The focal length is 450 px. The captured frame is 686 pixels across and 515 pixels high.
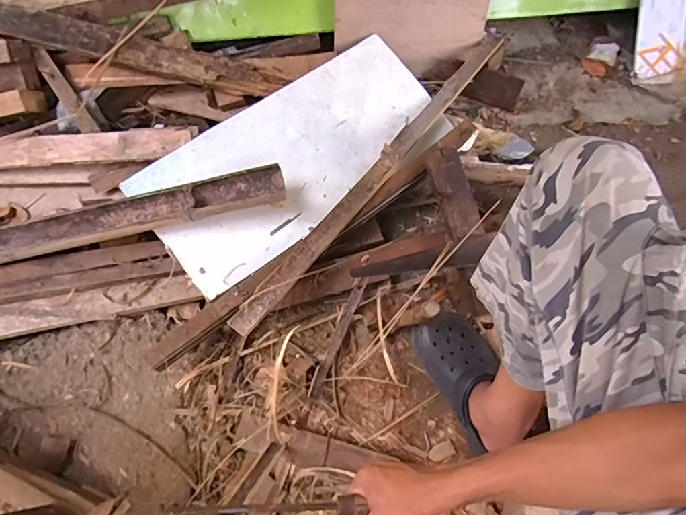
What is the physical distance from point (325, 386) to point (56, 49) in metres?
0.842

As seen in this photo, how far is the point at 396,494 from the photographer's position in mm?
478

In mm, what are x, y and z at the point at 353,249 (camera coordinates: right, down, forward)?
(20, -15, 845)

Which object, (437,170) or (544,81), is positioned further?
(544,81)

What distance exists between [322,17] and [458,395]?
0.815m

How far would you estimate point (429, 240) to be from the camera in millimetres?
859

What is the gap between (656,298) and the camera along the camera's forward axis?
0.410 m

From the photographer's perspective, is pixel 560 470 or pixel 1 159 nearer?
pixel 560 470

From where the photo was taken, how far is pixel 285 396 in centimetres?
76.8

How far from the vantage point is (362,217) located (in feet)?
2.661

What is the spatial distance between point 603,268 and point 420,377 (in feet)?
1.454

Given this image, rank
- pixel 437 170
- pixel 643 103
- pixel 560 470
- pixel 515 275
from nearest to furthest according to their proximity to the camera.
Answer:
pixel 560 470
pixel 515 275
pixel 437 170
pixel 643 103

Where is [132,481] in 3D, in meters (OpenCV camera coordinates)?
(-0.355, 0.377, 0.754)

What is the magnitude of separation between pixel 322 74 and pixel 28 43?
57.5 centimetres

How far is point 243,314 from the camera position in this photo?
732 millimetres

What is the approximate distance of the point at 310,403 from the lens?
770 mm

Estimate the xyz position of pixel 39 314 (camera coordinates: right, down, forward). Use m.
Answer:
(-0.553, 0.104, 0.821)

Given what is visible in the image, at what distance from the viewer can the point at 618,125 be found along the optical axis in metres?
0.993

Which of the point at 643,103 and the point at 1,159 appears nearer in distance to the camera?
the point at 1,159

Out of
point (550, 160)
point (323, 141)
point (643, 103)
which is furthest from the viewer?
point (643, 103)

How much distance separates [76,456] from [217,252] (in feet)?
1.383

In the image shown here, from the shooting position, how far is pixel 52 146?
88.1cm

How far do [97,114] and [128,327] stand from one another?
1.439ft
